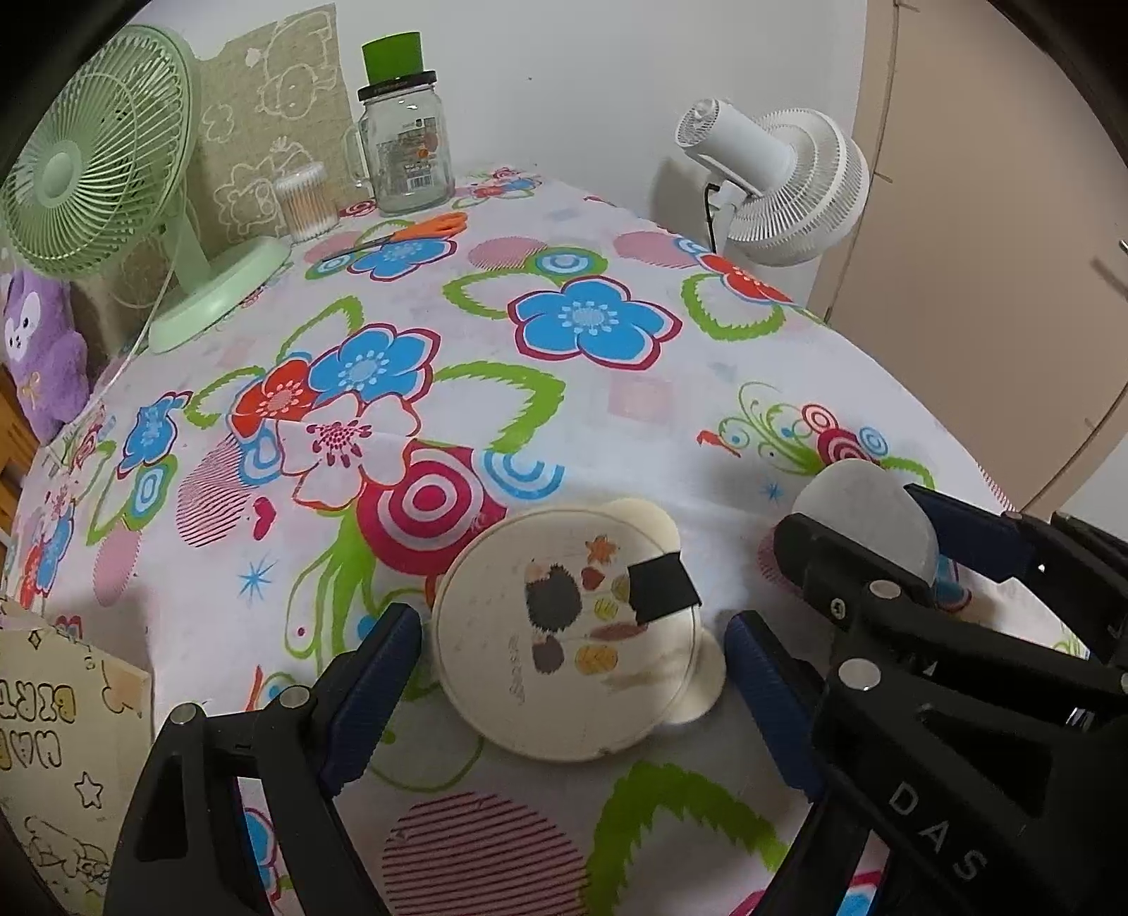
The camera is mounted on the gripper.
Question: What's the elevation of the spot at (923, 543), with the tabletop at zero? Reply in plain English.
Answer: It's 29 mm up.

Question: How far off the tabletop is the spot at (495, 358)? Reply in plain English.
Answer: It's 0 mm up.

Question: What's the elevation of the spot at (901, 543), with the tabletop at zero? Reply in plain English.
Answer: It's 29 mm up.

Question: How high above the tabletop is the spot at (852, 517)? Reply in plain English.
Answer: Its height is 29 mm.

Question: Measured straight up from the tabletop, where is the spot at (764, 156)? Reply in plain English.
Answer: Its height is 24 mm.

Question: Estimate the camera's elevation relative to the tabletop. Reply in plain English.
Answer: It's 120 mm up.

